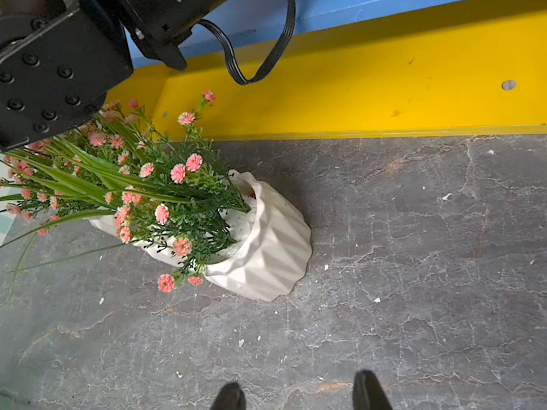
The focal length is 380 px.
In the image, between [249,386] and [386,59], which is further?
[386,59]

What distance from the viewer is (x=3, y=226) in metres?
0.762

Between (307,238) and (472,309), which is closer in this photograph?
(472,309)

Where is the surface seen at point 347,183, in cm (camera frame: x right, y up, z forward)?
(7.0, 2.0, 35.3)

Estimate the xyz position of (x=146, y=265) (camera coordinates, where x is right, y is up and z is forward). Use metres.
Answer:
(-0.150, -0.066, 0.460)

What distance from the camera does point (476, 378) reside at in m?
0.243

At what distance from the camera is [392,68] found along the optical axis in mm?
360

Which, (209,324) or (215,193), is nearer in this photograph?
(215,193)

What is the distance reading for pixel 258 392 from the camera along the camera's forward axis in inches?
12.70

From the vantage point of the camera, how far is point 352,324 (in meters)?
0.301

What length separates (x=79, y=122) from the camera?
0.694ft

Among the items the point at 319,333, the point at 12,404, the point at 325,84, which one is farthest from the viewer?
the point at 12,404

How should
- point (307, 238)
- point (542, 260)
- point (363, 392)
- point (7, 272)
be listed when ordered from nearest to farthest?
point (363, 392), point (542, 260), point (307, 238), point (7, 272)

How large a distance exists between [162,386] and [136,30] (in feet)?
1.017

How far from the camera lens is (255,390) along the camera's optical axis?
0.325 m

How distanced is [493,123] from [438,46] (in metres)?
0.094

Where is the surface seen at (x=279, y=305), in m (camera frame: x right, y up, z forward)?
(0.006, -0.084, 0.344)

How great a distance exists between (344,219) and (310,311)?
8.1 cm

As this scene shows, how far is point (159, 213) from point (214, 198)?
0.050m

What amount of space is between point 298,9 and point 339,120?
0.137 meters

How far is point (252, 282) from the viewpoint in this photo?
0.308m

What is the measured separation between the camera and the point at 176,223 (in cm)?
25.2

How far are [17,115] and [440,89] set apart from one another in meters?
0.309
